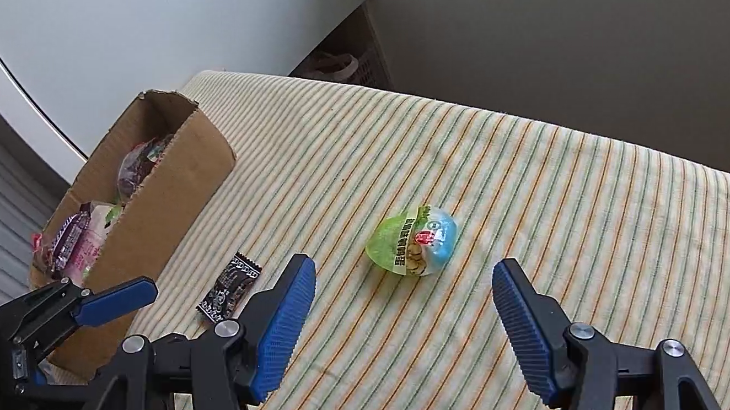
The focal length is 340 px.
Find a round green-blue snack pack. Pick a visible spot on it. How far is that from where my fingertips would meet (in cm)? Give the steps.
Where the fingertips would meet: pixel (403, 268), depth ≈ 12.9 cm
Round green-blue snack pack: pixel (416, 241), depth ≈ 17.5 cm
Ahead = object depth − fingertip depth = 17.5 − 12.9 = 4.6 cm
Right of the fingertips ≈ 0.7 cm
Down from the fingertips ≈ -0.2 cm
Straight-line distance = √(ahead² + right² + down²) = √(4.6² + 0.7² + (-0.2)²) = 4.7 cm
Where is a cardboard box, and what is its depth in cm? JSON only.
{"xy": [171, 198], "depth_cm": 20.3}
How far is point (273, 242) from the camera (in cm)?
21.5
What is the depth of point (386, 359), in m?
0.160
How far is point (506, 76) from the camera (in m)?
0.682
